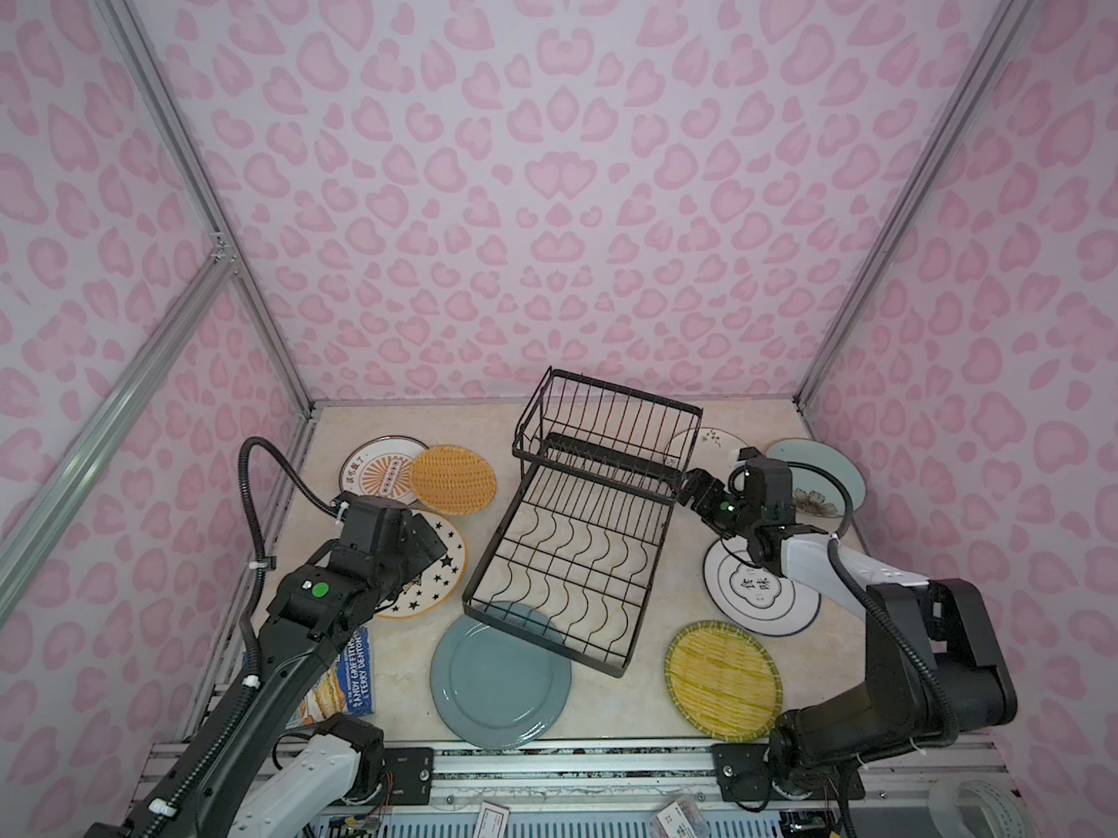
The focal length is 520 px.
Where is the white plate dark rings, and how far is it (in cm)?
(761, 600), 91.4 cm
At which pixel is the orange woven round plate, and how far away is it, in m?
(451, 480), 1.065 m
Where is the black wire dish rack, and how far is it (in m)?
(571, 569), 0.933 m
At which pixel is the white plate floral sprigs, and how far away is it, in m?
(713, 450), 0.889 m
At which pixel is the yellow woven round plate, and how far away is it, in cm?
(725, 683), 82.6 cm
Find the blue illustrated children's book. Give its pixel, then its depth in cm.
(343, 686), 80.7 cm
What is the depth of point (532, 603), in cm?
90.5
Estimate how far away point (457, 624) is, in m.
0.881
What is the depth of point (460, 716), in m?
0.789
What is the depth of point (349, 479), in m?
1.075
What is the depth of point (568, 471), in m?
0.801
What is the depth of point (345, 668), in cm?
82.2
